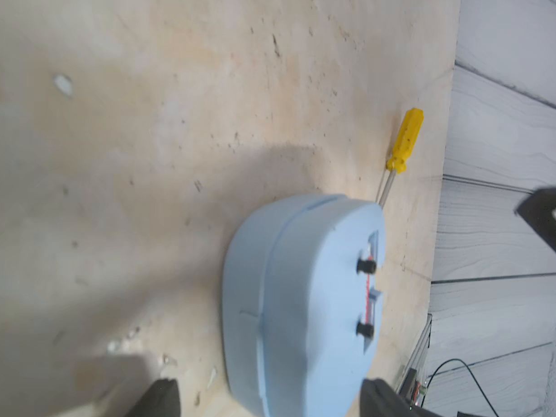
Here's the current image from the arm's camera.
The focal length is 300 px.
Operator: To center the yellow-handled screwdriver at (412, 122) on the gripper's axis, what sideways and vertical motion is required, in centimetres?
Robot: Aligning the claw with the yellow-handled screwdriver at (412, 122) in the tool frame takes 14.2 centimetres right and 3.2 centimetres up.
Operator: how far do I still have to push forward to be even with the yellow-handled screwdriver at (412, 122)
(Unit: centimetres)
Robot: For the fingertips to be even with the yellow-handled screwdriver at (412, 122), the arm must advance 22.9 centimetres.
